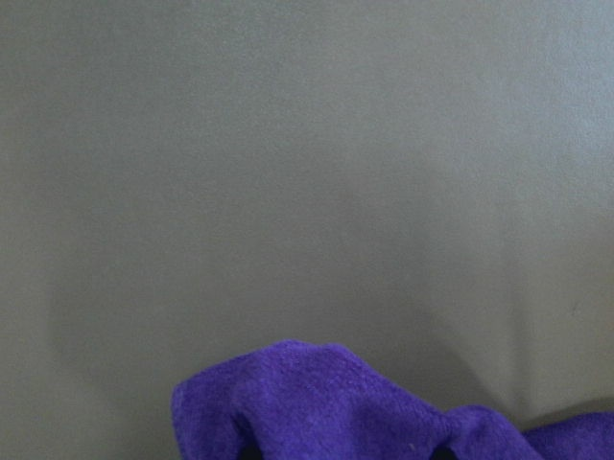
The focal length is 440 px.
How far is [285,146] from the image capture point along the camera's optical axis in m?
0.18

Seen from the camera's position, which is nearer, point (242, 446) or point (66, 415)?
point (242, 446)

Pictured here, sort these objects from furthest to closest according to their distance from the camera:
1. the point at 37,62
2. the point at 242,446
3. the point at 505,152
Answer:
the point at 505,152 > the point at 37,62 > the point at 242,446

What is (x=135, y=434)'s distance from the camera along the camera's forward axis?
17.0 cm

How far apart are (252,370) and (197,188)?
0.238ft

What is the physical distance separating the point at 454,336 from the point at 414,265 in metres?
0.04

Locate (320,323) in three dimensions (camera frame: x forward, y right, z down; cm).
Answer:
(18.0, 0.5, 3.9)

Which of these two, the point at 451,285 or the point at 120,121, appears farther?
the point at 451,285

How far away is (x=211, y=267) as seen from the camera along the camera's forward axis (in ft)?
0.57

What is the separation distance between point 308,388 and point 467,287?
91 mm

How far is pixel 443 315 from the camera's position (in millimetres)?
187

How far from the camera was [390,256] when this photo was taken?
0.18m

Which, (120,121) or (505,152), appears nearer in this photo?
(120,121)

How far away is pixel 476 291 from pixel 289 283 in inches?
3.16

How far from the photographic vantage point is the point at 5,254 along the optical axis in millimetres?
162

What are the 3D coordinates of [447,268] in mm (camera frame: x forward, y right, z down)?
(187, 59, 17)

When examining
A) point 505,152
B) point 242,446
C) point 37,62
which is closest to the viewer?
point 242,446

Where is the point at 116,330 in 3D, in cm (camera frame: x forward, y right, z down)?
(16.9, -7.3, 3.9)

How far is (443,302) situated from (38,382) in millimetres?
161

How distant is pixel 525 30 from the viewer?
18.9cm

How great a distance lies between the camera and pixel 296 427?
0.406ft

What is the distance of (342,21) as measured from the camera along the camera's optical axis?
0.584ft
